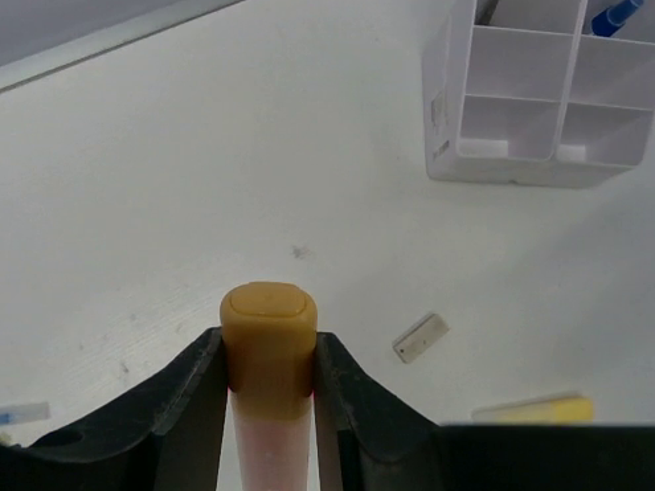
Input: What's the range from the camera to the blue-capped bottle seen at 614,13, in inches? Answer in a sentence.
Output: From the lens, the blue-capped bottle seen at 614,13 is about 18.8 inches away.
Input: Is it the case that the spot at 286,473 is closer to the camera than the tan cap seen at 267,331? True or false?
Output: False
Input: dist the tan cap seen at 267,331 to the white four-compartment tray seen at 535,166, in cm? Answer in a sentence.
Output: The straight-line distance between the tan cap seen at 267,331 and the white four-compartment tray seen at 535,166 is 44.5 centimetres.
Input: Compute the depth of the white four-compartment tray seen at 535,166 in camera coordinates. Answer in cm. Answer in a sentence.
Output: The estimated depth of the white four-compartment tray seen at 535,166 from the camera is 50.3 centimetres.
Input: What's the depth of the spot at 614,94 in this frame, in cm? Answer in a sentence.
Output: The spot at 614,94 appears at a camera distance of 54.8 centimetres.
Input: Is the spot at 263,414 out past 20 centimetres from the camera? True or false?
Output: False
